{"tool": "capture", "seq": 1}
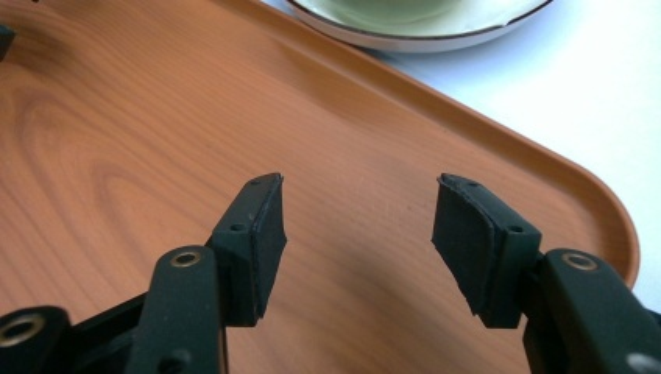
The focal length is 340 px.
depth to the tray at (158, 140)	16.8 cm
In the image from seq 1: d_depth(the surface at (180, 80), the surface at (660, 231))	4.0 cm
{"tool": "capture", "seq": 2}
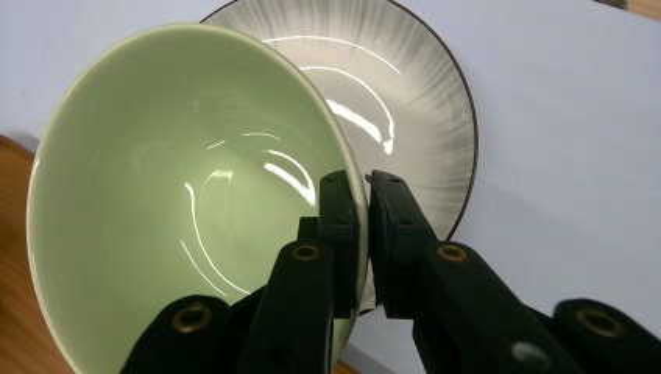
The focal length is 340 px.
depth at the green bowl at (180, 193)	15.0 cm
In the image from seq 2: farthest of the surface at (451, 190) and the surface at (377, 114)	The surface at (377, 114)
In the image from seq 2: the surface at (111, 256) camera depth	12.5 cm
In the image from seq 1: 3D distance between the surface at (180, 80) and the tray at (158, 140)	3.8 cm
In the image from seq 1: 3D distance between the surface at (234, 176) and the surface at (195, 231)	3.0 cm
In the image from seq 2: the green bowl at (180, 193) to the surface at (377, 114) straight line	11.2 cm
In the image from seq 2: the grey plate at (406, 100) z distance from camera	18.8 cm
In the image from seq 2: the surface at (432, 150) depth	17.8 cm
